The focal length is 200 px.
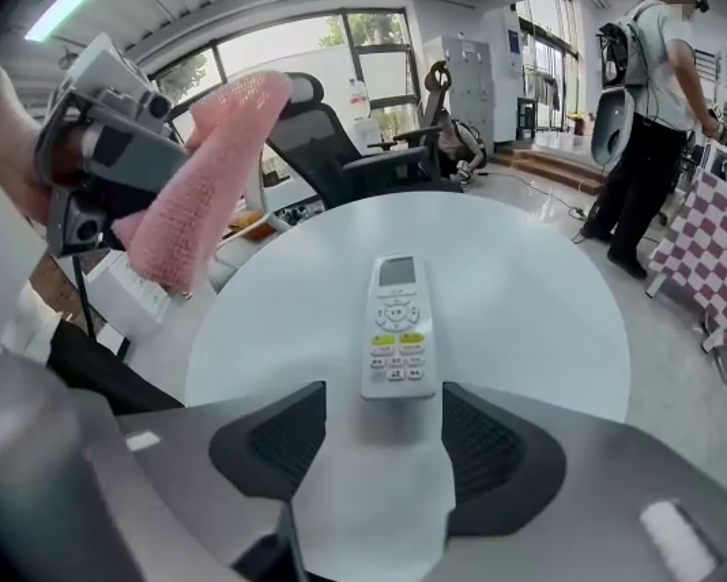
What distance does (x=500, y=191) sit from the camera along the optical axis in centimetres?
183.4

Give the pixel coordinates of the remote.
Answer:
[398,328]

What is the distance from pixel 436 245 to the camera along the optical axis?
24.1cm

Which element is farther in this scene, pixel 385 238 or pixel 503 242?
pixel 385 238

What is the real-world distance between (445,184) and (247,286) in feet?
3.282

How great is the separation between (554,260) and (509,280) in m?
0.069

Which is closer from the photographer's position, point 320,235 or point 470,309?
point 470,309

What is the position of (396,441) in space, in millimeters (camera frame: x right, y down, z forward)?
(19, 94, 111)

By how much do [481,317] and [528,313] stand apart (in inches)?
1.68

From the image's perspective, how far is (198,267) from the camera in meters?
0.087

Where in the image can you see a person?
[652, 116]

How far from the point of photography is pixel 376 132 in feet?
7.143

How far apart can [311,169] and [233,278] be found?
596 millimetres

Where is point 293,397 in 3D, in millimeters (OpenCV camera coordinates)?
(-30, 45, 80)

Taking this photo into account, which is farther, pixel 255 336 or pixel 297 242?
pixel 297 242

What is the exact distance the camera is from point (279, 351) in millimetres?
194

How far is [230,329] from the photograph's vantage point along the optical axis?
0.238 meters

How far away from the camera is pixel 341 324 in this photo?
0.644 feet

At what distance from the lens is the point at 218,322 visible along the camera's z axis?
254 millimetres
